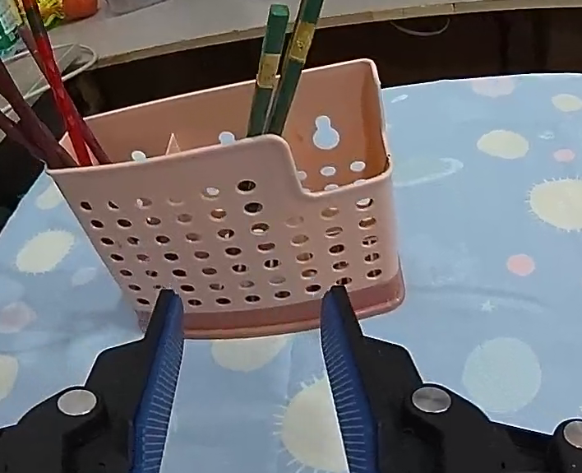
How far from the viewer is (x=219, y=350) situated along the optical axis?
1.072 ft

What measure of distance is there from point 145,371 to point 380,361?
0.044 meters

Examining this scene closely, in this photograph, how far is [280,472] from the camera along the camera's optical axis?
25.8cm

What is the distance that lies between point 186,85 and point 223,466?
724mm

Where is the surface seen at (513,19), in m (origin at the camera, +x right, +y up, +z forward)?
(0.376, 0.347, 0.733)

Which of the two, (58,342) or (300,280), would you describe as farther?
(58,342)

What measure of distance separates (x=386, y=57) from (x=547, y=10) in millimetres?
289

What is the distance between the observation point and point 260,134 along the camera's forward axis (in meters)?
0.237

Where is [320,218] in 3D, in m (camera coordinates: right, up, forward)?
(0.015, 0.009, 0.269)

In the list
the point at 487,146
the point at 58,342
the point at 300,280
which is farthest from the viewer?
the point at 487,146

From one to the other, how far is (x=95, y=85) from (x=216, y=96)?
676 mm

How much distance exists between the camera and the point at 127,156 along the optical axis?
1.024 ft

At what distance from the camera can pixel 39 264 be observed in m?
0.427

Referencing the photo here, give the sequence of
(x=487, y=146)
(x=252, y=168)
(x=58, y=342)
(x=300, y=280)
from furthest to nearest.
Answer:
(x=487, y=146)
(x=58, y=342)
(x=300, y=280)
(x=252, y=168)

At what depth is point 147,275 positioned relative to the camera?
0.306 m

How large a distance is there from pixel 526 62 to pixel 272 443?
0.786 meters

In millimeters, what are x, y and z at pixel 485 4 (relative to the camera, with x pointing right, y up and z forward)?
(275, 310, 614)

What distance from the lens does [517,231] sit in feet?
1.132

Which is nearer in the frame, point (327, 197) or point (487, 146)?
point (327, 197)

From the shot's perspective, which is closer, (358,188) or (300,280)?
(358,188)

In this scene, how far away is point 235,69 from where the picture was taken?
32.53 inches

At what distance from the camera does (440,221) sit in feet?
1.211

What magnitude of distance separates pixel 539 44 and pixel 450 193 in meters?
0.558
